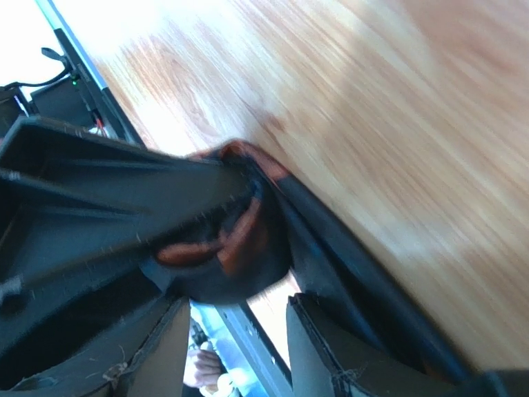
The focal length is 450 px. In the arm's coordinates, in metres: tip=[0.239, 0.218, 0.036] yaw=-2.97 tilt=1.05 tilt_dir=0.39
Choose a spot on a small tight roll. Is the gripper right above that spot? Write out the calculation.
Small tight roll: at (226, 244)
Spot straight below the gripper: (242, 294)
Gap right in the image ~ -0.007 m
Gap up in the image ~ 0.023 m
Image right, in the arm's axes = (cos(yaw), sin(yaw)) = (cos(-2.97), sin(-2.97)) = (-0.985, -0.171)
Image up, in the arm's axes = (-sin(yaw), cos(yaw)) = (0.171, -0.985)
Move = gap right * image right + gap up * image up = -0.007 * (-0.985, -0.171) + 0.023 * (0.171, -0.985) = (0.011, -0.021) m
New position = tip + move = (0.239, 0.218) + (0.011, -0.021) = (0.250, 0.197) m
Distance to move = sqrt(0.011**2 + (-0.021)**2) = 0.024 m
Lined up (within 0.02 m)? 0.024 >= 0.02, so no
